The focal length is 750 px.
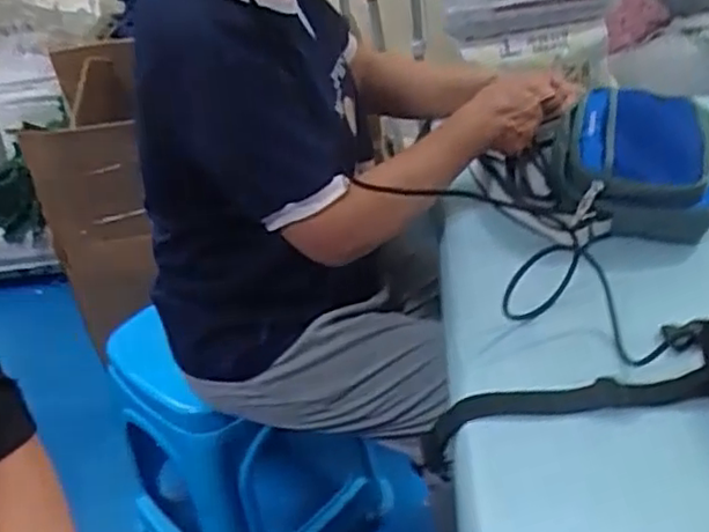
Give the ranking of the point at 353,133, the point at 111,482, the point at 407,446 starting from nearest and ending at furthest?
the point at 353,133
the point at 407,446
the point at 111,482

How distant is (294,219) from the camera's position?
72.8cm

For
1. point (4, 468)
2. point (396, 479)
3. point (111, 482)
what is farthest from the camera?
point (111, 482)

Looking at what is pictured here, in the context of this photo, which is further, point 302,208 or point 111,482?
point 111,482

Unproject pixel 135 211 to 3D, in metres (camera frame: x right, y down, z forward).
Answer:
(-0.367, -0.093, 1.285)

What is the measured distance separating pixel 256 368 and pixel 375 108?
424 mm

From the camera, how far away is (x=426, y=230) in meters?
1.04

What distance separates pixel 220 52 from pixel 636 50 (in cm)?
139.5

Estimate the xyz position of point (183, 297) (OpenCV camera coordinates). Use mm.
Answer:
(-212, 40, 944)

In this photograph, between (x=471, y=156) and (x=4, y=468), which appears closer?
(x=4, y=468)

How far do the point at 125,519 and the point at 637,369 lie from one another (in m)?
1.20

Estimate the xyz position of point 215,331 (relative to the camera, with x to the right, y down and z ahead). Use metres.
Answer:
(-0.165, 0.078, 0.907)

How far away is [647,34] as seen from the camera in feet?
6.35

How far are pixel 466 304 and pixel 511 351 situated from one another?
7.4 cm

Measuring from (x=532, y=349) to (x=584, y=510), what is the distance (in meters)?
0.17

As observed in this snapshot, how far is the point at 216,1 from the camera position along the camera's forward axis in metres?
0.78

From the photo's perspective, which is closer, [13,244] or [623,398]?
[623,398]

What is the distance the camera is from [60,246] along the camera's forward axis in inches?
53.45

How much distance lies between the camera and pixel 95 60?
1.54 meters

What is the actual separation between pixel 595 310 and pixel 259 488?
0.91 m

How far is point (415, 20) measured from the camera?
1734mm

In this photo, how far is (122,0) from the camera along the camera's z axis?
221.9 cm

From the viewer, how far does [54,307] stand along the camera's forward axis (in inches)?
81.41
